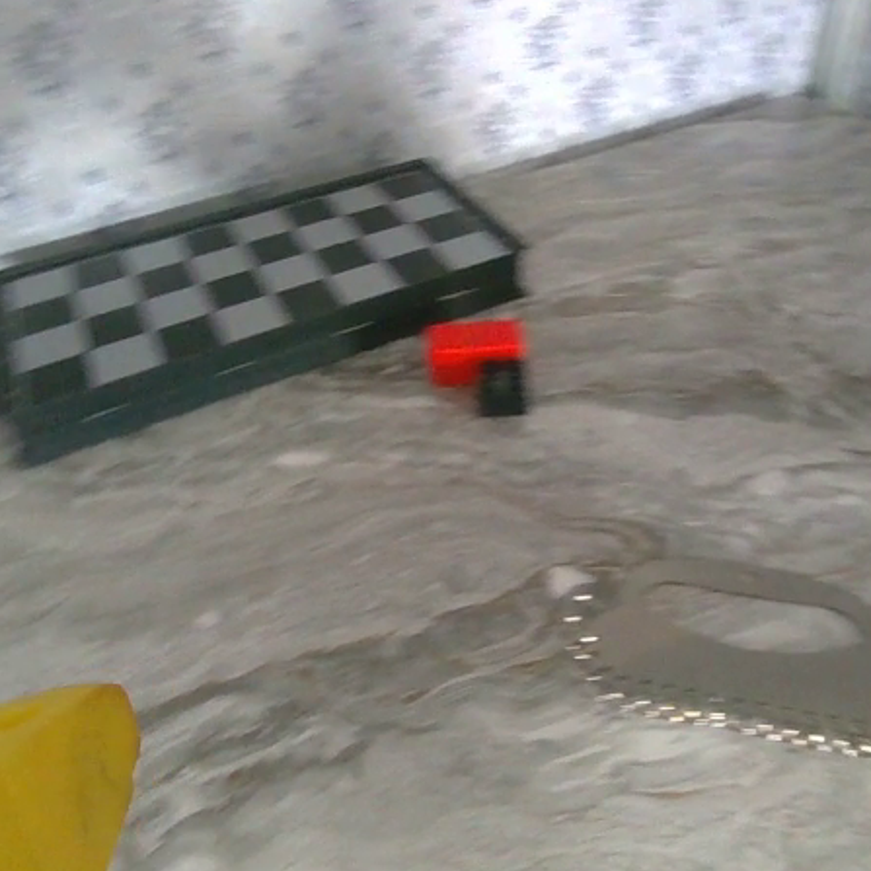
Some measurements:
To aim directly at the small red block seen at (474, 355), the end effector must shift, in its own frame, down.
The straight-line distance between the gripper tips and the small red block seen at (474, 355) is 398mm.
